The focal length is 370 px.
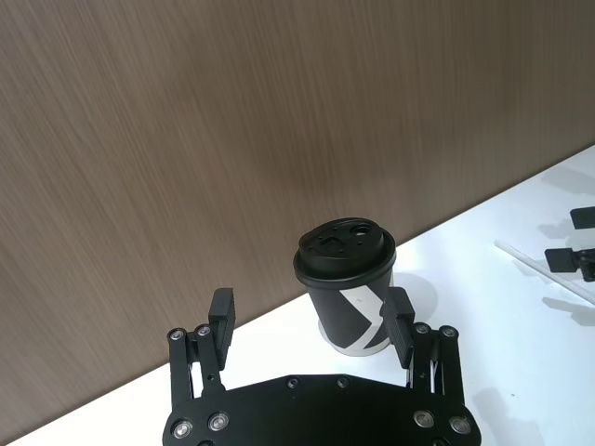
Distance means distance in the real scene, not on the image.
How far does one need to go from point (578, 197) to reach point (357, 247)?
37.0 centimetres

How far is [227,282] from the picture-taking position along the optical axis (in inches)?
15.54

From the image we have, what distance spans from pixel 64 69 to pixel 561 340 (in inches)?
17.66

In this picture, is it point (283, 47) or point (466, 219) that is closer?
point (283, 47)

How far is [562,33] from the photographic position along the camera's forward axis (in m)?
0.496

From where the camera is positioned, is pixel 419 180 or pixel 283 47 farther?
pixel 419 180

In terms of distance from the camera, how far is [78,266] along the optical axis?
327mm

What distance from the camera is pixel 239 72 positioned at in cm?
33.6

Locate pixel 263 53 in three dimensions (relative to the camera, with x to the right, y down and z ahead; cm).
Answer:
(-3.1, -16.0, 34.0)

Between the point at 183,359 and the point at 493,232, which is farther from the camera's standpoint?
the point at 493,232

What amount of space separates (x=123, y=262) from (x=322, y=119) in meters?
0.244

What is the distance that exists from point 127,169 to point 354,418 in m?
0.289

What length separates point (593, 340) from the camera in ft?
0.936

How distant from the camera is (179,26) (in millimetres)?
305

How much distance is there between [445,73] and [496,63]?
87mm

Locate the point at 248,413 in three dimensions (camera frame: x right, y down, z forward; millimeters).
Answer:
(-15, 59, 114)

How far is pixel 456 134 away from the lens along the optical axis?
1.543 ft

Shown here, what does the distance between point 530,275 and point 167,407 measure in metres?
0.377

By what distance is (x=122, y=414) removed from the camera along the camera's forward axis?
0.342m

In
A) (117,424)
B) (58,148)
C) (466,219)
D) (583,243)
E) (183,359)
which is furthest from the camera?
(466,219)

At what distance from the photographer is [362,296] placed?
0.944ft

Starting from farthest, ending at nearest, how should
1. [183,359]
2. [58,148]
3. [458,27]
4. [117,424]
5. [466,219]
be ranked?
1. [466,219]
2. [458,27]
3. [117,424]
4. [58,148]
5. [183,359]

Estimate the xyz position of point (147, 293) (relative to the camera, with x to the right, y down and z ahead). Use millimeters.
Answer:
(-148, 68, 361)
